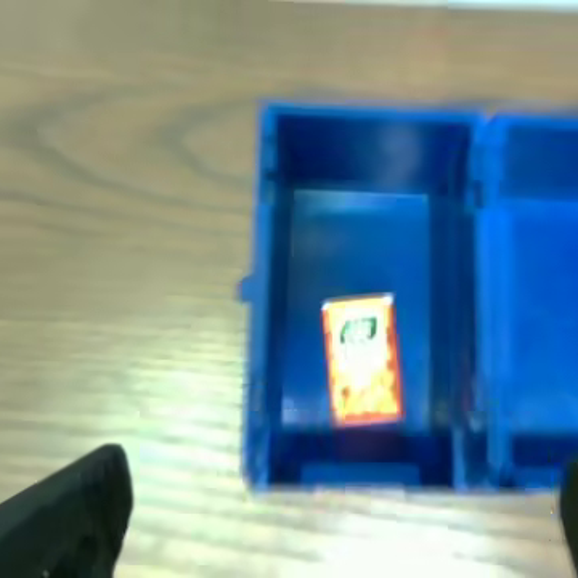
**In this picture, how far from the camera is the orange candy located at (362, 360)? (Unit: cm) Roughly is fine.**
26 cm

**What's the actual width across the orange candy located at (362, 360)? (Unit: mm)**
37 mm

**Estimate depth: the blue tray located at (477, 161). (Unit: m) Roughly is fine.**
0.23 m

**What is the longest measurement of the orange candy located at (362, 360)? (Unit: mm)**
64 mm

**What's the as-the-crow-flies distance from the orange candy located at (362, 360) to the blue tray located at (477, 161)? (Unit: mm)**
110 mm

